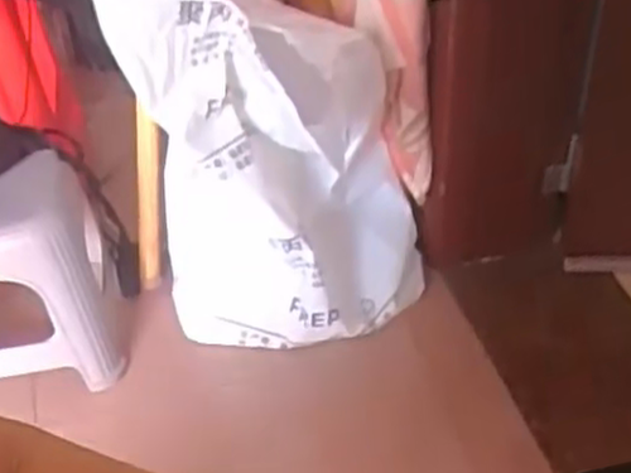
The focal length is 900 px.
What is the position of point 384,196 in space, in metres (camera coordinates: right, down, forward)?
(0.117, -0.068, 1.537)

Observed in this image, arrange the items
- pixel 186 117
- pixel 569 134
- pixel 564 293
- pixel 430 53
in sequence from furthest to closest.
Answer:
1. pixel 564 293
2. pixel 569 134
3. pixel 430 53
4. pixel 186 117

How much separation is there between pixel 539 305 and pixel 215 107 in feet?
2.48

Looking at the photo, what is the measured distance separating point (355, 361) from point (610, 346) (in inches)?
18.97

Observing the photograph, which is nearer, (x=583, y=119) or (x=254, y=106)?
(x=254, y=106)

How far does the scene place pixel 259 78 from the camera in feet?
3.97

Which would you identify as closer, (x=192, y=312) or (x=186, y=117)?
(x=186, y=117)

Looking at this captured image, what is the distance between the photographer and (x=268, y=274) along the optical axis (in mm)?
1401

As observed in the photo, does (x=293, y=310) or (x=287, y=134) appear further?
(x=293, y=310)

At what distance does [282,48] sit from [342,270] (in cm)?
36.0

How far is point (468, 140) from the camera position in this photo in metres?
1.49

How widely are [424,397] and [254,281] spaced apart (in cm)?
38.7

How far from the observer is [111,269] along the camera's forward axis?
5.061ft

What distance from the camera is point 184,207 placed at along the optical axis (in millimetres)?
1371

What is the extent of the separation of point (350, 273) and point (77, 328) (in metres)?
0.41

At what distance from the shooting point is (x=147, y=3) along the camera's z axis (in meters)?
1.16

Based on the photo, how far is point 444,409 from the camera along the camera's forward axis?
1565mm

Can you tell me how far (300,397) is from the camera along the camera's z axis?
1526 mm

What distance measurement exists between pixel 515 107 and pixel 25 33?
2.656 ft

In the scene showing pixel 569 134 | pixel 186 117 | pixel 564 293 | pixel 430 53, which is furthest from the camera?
pixel 564 293

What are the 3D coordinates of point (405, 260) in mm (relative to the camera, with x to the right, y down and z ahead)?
(153, 41, 1524)

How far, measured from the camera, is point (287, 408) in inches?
60.31

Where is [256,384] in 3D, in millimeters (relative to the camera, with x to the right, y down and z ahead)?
(-98, 247, 1500)
